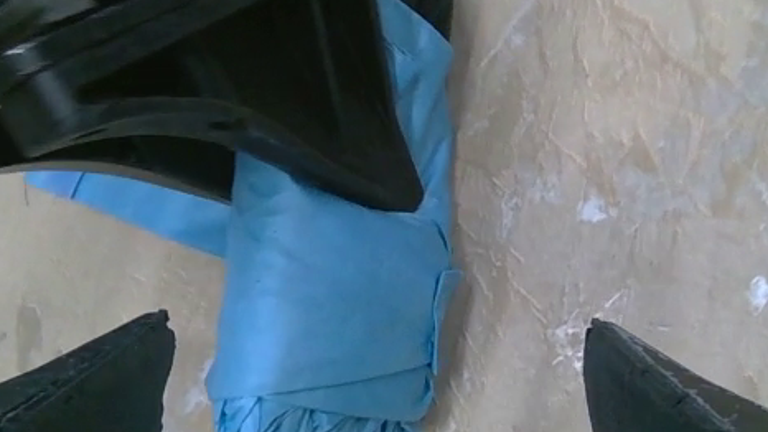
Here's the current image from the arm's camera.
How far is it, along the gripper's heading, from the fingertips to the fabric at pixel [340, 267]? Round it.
4 cm
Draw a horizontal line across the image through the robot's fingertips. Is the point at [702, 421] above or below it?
below
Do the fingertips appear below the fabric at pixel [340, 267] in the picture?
yes
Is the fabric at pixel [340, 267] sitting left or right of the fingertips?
left
